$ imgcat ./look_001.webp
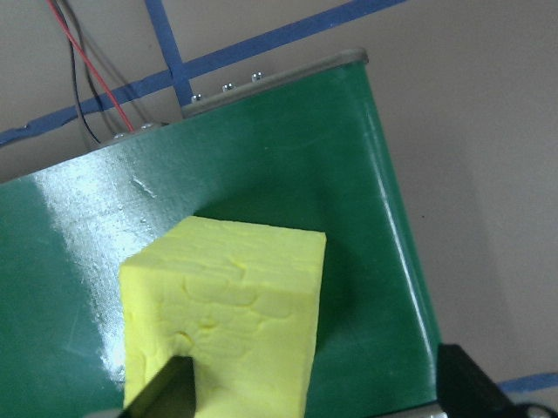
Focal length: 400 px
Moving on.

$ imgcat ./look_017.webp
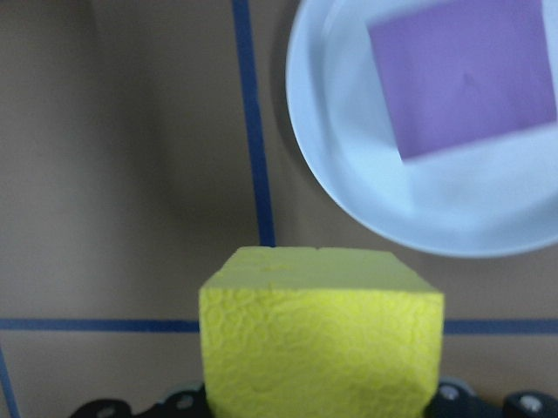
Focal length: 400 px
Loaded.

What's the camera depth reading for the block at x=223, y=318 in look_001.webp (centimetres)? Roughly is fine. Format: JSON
{"value_cm": 13}

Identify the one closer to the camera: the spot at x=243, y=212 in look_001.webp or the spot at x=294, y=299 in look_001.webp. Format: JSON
{"value": "spot at x=294, y=299 in look_001.webp"}

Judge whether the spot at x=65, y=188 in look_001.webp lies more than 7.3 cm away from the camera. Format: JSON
{"value": true}

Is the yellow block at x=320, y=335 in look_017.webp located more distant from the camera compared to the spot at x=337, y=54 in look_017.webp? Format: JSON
{"value": false}

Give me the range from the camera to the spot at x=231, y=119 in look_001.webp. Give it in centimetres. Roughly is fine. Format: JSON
{"value_cm": 17}

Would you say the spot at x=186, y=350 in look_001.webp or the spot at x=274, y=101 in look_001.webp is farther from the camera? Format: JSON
{"value": "spot at x=274, y=101 in look_001.webp"}

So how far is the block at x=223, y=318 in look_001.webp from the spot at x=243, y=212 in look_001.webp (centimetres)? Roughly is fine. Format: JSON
{"value_cm": 5}

